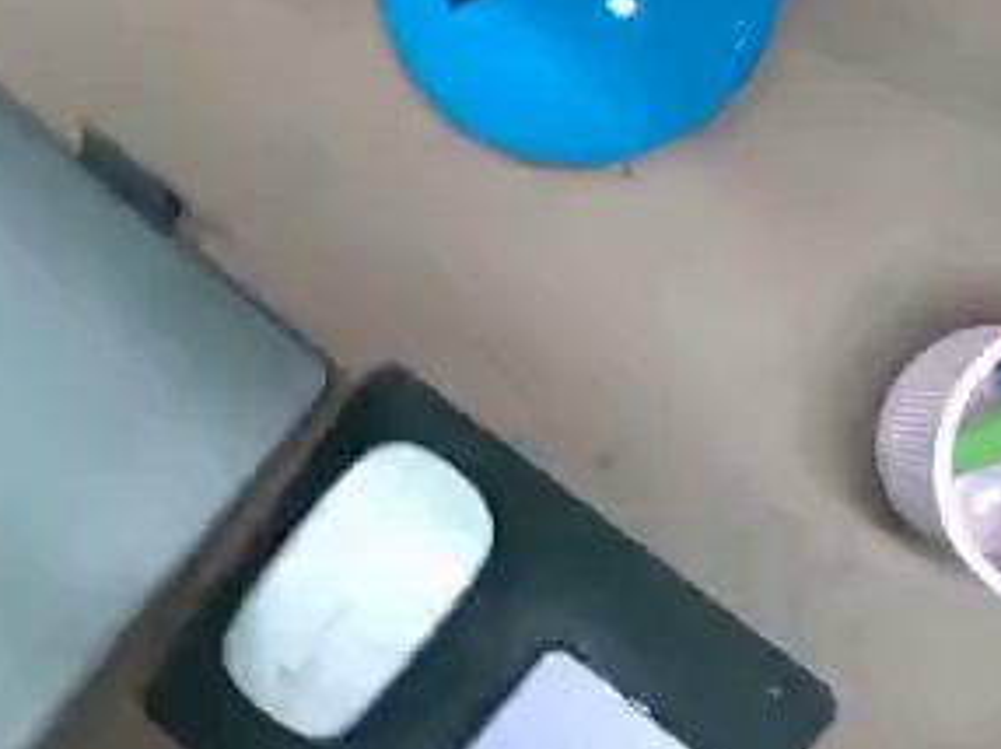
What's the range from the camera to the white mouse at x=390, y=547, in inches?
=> Roughly 18.4 in.
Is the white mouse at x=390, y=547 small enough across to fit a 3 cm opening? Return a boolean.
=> False
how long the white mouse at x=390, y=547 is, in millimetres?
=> Maybe 111 mm.
